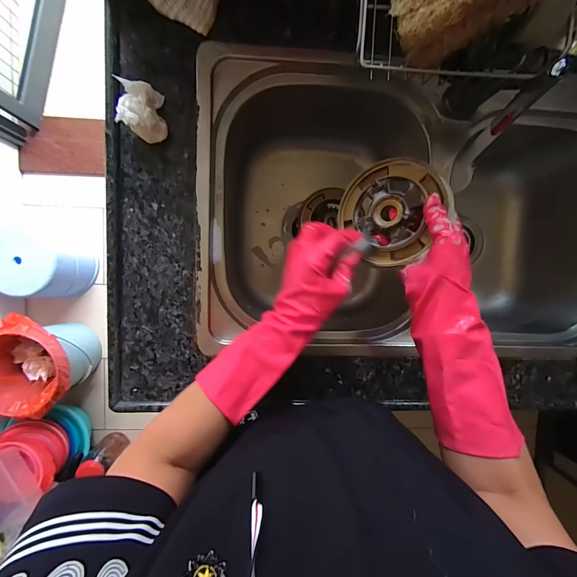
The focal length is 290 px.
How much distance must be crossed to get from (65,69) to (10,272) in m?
0.848

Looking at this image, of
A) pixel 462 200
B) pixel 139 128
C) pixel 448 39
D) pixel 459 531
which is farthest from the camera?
pixel 462 200

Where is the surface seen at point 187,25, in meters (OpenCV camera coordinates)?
(-0.127, -0.332, 0.361)

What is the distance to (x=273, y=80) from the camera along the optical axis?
39.8 centimetres

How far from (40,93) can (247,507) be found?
156.0 centimetres

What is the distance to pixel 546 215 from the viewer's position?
1.717ft

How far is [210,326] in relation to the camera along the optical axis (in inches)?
15.47

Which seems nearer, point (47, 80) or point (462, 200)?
point (462, 200)

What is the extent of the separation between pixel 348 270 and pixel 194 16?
369mm

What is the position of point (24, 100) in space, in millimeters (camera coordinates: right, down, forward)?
(-958, -685, 1040)

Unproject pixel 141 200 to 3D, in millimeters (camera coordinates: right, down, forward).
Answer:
(-194, -117, 379)

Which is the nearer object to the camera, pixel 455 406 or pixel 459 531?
pixel 459 531

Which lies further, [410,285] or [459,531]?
[410,285]

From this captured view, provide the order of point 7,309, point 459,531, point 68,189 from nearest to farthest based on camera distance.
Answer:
point 459,531, point 7,309, point 68,189

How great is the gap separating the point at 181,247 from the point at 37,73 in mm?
1284

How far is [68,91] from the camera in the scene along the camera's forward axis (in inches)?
45.72

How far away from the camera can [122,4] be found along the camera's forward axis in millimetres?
353

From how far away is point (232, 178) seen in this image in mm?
521

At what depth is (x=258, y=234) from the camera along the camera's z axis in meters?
0.574

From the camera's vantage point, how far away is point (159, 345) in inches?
15.39

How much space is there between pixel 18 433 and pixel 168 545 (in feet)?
3.823

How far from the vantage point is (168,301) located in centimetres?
38.8

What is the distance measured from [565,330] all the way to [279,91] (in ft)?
2.004
